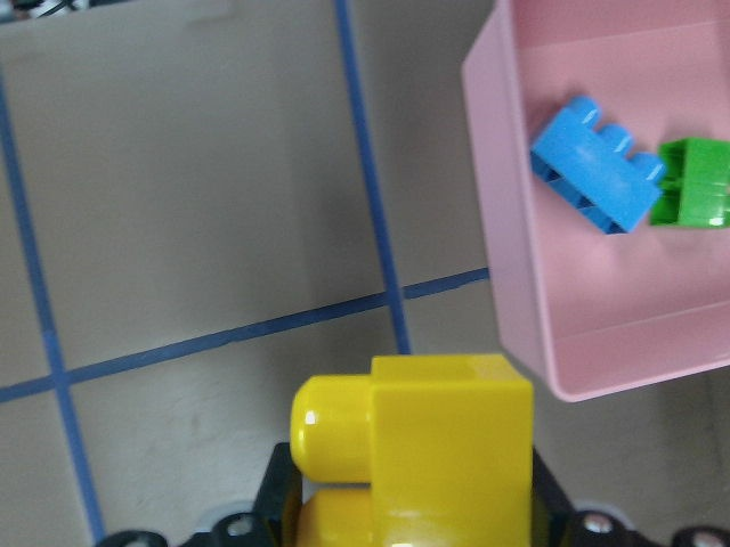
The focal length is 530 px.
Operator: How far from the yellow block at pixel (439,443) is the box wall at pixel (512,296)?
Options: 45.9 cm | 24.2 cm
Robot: 24.2 cm
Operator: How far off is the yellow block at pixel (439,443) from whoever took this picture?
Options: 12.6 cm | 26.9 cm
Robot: 12.6 cm
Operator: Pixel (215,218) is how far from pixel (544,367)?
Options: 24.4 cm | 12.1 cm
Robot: 24.4 cm
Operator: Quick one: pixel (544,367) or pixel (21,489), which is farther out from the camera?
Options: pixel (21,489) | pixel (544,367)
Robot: pixel (21,489)
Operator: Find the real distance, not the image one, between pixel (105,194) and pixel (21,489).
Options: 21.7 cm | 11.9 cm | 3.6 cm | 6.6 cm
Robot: 21.7 cm
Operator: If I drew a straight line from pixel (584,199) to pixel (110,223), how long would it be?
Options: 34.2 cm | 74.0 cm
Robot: 34.2 cm
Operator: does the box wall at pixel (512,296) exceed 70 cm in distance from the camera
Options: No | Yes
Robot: No
